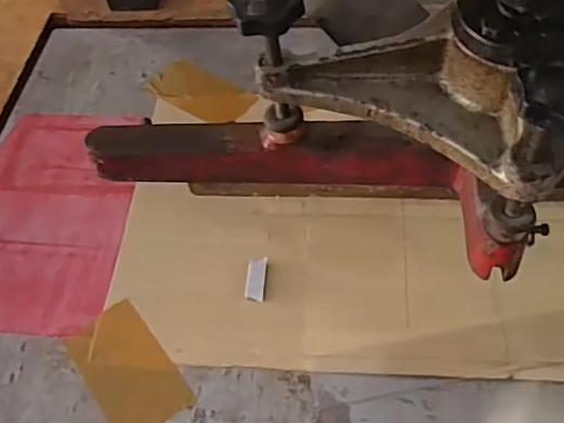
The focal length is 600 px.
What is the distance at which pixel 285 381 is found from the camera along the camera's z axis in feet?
1.216

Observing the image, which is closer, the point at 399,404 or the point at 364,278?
the point at 399,404

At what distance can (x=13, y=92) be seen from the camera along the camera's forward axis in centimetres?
53.4

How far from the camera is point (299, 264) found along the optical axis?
0.410 meters

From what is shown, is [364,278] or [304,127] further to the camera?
[364,278]

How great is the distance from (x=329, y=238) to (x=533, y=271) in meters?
0.134

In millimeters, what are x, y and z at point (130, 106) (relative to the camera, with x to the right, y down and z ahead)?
(-130, -91, 510)

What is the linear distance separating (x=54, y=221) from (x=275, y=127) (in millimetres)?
202

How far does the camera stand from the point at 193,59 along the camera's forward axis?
53.4 centimetres

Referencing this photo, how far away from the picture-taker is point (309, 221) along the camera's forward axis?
43.1 centimetres

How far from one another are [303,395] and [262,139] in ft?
0.503

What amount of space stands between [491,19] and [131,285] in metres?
0.283

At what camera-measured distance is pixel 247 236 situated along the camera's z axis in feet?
1.397

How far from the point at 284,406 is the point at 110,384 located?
0.108 m

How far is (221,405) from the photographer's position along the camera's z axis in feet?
1.204

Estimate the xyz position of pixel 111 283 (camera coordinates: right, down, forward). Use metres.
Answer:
(-0.117, 0.048, 0.419)

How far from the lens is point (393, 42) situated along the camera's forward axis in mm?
294

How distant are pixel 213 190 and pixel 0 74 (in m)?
0.278

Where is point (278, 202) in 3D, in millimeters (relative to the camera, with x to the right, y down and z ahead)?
(-3, -8, 443)

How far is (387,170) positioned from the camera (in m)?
0.361
